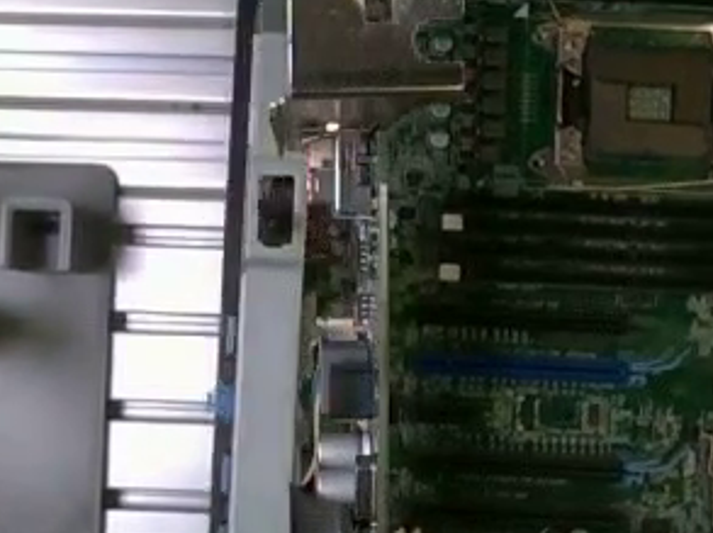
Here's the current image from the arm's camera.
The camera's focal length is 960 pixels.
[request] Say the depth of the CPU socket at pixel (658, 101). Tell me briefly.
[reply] The camera is separated from the CPU socket at pixel (658, 101) by 0.425 meters.
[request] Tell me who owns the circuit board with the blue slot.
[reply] I can't tell who owns it from the photo.
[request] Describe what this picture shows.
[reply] A close view of a green computer motherboard with a processor socket, dark slots and one blue slot, beside a grey frame and a bright ridged surface on the left.
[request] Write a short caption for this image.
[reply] An opened computer with its green circuit board and slots exposed.
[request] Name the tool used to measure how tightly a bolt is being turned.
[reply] A torque wrench
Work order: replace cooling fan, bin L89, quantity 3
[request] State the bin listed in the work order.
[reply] The bin is L89.
